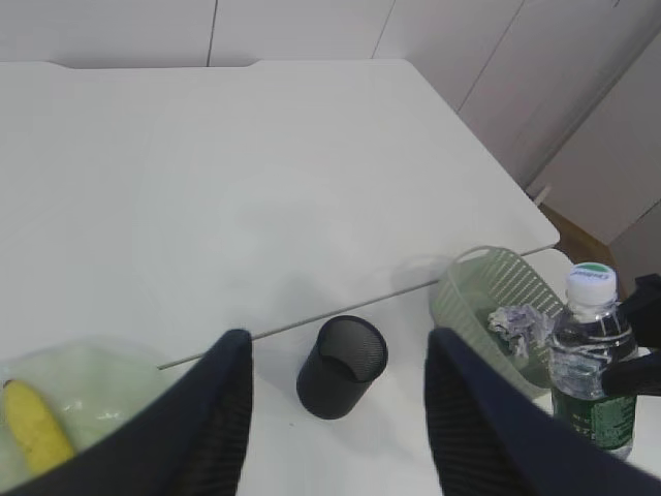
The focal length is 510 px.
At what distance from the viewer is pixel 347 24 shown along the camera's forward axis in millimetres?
1103

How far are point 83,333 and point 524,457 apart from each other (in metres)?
0.61

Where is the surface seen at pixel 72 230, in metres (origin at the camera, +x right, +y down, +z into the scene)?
(-0.341, 0.000, 0.675)

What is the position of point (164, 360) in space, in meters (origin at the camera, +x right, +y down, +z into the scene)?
(-0.195, 0.151, 0.598)

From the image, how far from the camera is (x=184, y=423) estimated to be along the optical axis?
79 millimetres

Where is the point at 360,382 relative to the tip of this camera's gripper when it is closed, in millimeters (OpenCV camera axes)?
(30, 131, 425)

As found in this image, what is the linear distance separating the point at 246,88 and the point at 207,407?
977 millimetres

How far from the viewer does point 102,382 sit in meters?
0.53

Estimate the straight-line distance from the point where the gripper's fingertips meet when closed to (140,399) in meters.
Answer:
0.48

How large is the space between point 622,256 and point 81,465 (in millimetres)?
2317

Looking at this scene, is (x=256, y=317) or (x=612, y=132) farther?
(x=612, y=132)

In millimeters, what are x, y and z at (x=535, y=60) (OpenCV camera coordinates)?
(608, -507, 1523)

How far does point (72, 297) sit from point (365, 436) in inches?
15.26

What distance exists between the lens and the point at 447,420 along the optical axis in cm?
10.3

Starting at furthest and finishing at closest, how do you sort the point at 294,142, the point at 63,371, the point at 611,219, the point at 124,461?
1. the point at 611,219
2. the point at 294,142
3. the point at 63,371
4. the point at 124,461

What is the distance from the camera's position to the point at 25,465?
0.48 m

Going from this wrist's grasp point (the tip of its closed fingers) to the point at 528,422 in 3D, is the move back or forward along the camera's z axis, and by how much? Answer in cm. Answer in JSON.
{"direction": "back", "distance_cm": 4.1}

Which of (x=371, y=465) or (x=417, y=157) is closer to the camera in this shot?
(x=371, y=465)

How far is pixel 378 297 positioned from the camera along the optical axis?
0.75m

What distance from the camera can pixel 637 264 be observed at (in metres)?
1.97

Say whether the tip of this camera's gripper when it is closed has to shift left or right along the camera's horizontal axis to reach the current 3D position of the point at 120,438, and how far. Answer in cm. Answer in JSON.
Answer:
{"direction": "left", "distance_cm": 3.3}

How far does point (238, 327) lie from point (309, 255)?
167 mm

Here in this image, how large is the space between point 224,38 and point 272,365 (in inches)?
26.16

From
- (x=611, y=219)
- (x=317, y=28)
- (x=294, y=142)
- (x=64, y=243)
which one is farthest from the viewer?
(x=611, y=219)

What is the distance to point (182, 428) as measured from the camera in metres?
0.08

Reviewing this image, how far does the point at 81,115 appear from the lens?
0.82 meters

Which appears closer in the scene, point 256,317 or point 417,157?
point 256,317
